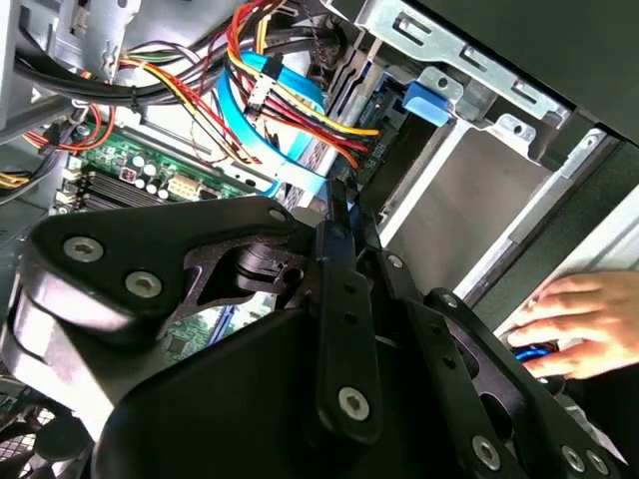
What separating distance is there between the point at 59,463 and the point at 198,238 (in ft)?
1.058

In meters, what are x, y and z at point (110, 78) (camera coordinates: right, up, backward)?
(-0.120, 0.092, -0.226)

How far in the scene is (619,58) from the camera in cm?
12.5

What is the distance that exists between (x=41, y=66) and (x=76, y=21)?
0.042m

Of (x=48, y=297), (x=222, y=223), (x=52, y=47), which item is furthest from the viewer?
(x=52, y=47)

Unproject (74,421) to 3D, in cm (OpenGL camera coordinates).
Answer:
(-20.1, -15.2, -32.3)

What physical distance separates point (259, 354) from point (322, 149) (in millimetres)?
125

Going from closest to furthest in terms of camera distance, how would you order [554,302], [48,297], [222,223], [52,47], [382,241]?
[48,297] → [222,223] → [382,241] → [52,47] → [554,302]

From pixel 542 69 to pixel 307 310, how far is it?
109 millimetres

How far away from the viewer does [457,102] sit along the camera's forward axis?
0.149m

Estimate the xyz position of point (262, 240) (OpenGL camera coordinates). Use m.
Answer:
(-0.015, -0.001, -0.104)

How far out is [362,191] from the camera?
0.547 feet

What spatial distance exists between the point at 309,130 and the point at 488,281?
0.329ft

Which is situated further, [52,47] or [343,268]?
[52,47]

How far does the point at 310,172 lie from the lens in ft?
0.535

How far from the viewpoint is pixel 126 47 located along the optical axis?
267mm

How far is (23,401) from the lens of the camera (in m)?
0.330

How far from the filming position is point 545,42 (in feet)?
0.402

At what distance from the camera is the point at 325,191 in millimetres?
159

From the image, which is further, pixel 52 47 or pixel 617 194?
pixel 52 47

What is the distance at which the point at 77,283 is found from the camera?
64 mm

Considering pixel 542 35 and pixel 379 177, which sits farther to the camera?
pixel 379 177

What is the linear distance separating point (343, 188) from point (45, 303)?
0.109 meters
